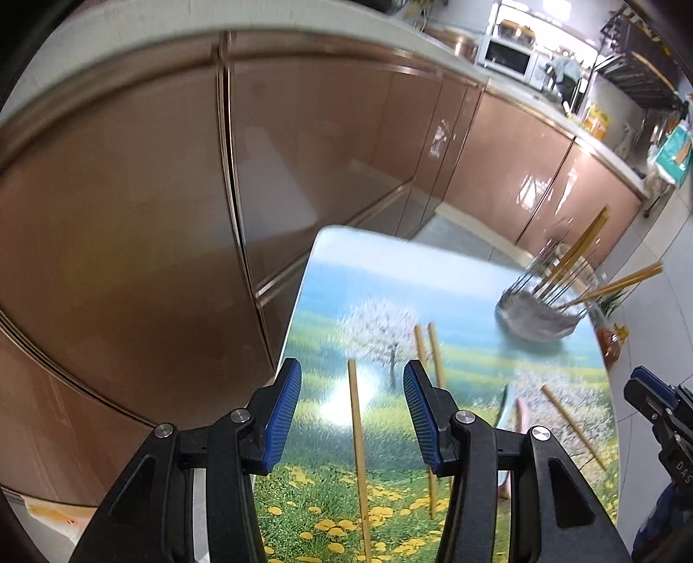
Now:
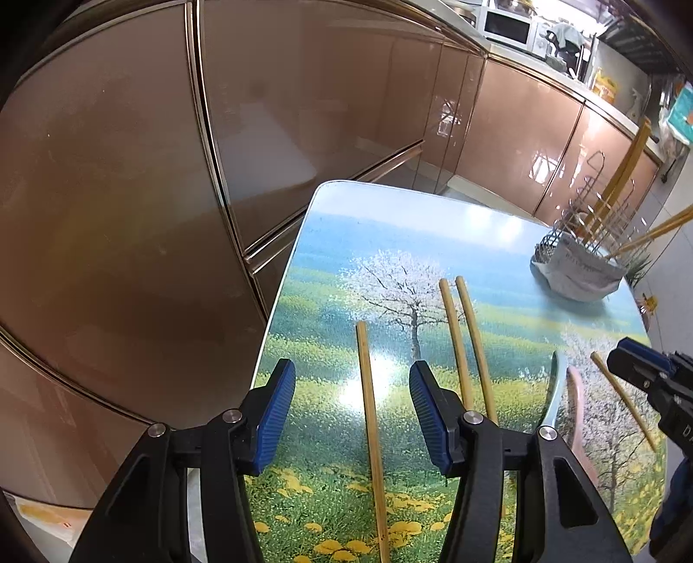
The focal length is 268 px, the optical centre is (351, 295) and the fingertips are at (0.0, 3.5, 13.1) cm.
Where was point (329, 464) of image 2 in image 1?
[327, 463]
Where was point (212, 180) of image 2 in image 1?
[230, 219]
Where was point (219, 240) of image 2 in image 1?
[232, 273]
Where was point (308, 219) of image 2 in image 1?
[310, 266]
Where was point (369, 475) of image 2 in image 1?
[355, 471]
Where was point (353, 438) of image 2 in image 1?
[344, 444]
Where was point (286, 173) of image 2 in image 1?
[291, 217]
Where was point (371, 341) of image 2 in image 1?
[358, 372]
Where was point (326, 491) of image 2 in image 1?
[324, 483]
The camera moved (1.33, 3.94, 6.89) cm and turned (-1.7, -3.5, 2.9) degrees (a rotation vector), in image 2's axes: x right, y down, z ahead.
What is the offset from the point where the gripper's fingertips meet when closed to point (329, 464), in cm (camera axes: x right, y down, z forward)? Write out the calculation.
In image 1: (327, 463)
Lens distortion: noticeable, but triangulation still works here
Without the rotation = (327, 463) rotated by (1.7, 3.5, -2.9) degrees = (352, 452)
Disparity in x = 352 - 329 = 23 px
Pixels from centre = 352 - 351 = 1 px
Depth = (focal length × move right - pixels from centre × move ahead) / disparity = (268 × 1.33 - 1 × 6.89) / 23 = (356.44 - 6.89) / 23 = 349.55 / 23 = 15.2 cm
Right of the camera ≈ -1.5 cm
Down from the camera ≈ 11.3 cm
From the fingertips = (right, down, depth) - fingertips = (-1.5, 11.3, 15.2) - (0.0, 3.5, 13.1) = (-1.5, 7.8, 2.1) cm
Between the fingers? no
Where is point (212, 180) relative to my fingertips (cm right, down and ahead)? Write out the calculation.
In image 1: (230, 219)
Lens distortion: too large to triangulate
Depth by eye ≈ 21.3 cm
Right of the camera ≈ -13.3 cm
Down from the camera ≈ -10.9 cm
From the fingertips = (right, down, depth) - fingertips = (-13.3, -10.9, 21.3) - (0.0, 3.5, 13.1) = (-13.3, -14.4, 8.2) cm
Between the fingers? no
